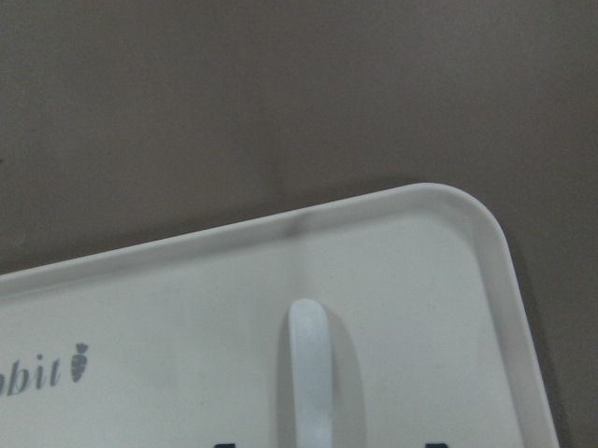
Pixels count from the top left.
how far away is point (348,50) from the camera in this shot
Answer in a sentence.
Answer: I'd estimate 20.7cm.
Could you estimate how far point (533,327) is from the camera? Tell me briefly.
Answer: Around 19.6cm.
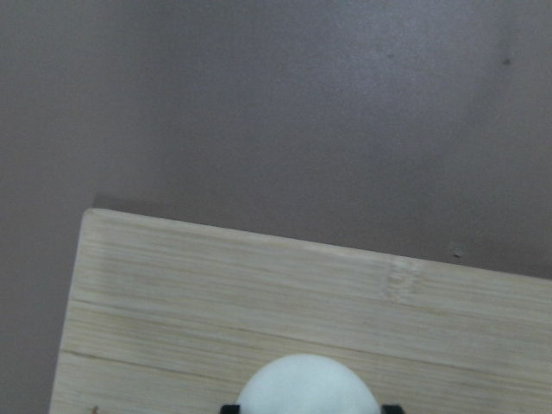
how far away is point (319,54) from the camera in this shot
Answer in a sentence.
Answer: I'd estimate 19.4cm.
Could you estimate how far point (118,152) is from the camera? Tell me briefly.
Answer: Around 19.7cm.
